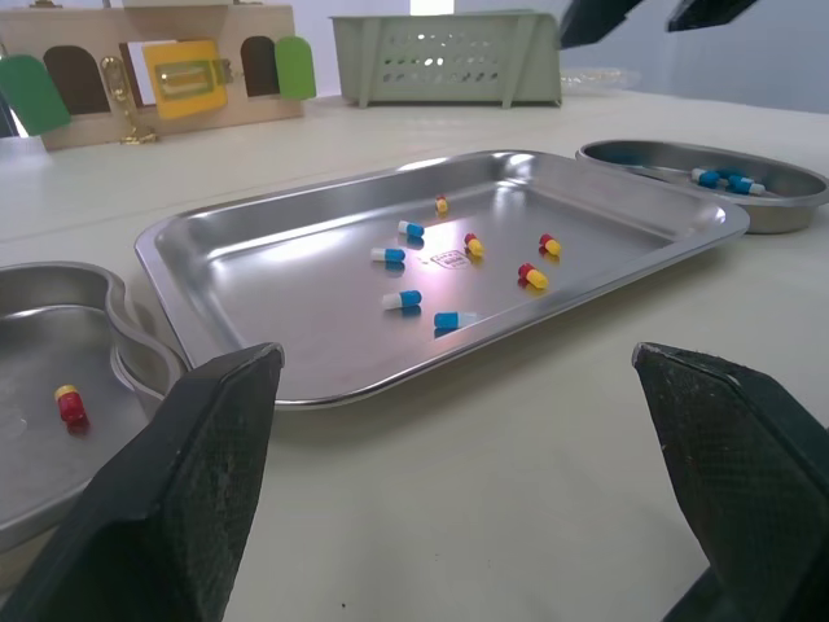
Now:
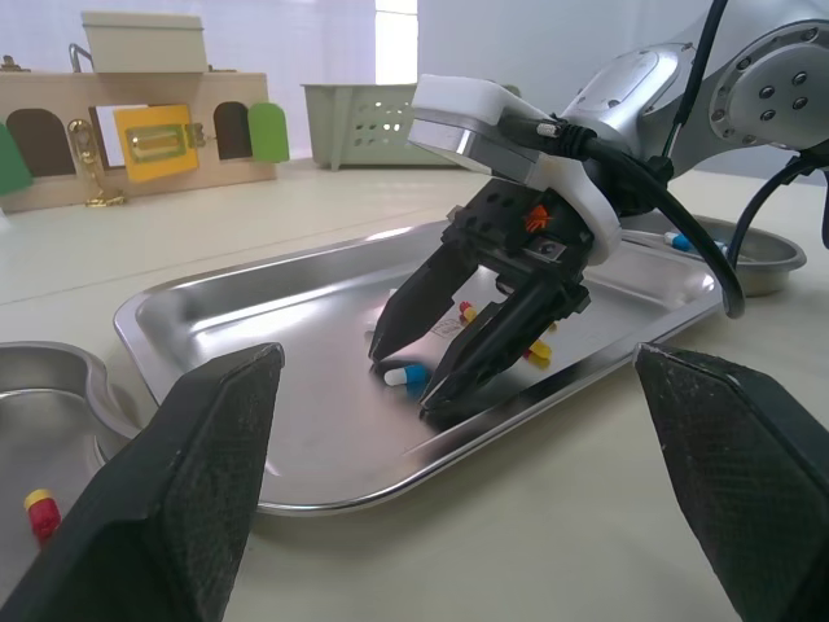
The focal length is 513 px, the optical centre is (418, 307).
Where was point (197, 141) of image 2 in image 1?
[225, 78]
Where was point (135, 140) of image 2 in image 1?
[164, 77]
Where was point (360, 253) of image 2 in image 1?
[374, 187]
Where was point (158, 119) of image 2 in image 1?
[187, 55]
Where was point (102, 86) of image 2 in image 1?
[131, 21]
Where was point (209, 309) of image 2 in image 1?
[225, 237]
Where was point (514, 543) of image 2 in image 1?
[484, 449]
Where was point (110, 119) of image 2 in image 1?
[140, 56]
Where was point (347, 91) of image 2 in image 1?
[375, 23]
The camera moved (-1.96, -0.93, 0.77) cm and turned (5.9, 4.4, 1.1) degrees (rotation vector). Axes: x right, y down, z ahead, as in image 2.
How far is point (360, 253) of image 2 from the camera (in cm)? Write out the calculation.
In image 1: (374, 187)
Lens distortion: small
With the camera's turn undone = (374, 187) rotated by (-5.9, -4.4, -1.1) degrees = (333, 242)
Parallax in x = 333 - 360 = -27 px
Pixels from centre = 333 - 418 = -85 px
Depth = (focal length * move right - pixels from centre * move ahead) / parallax = (513 * (-1.96) - (-85) * 0.77) / (-27) = (-1005.48 - (-65.45)) / (-27) = -940.03 / (-27) = 34.8 cm
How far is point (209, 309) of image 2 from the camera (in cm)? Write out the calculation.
In image 1: (225, 237)
Lens distortion: small
With the camera's turn undone = (225, 237) rotated by (-5.9, -4.4, -1.1) degrees = (180, 293)
Parallax in x = 180 - 209 = -29 px
Pixels from centre = 180 - 418 = -238 px
Depth = (focal length * move right - pixels from centre * move ahead) / parallax = (513 * (-1.96) - (-238) * 0.77) / (-29) = (-1005.48 - (-183.26)) / (-29) = -822.22 / (-29) = 28.4 cm
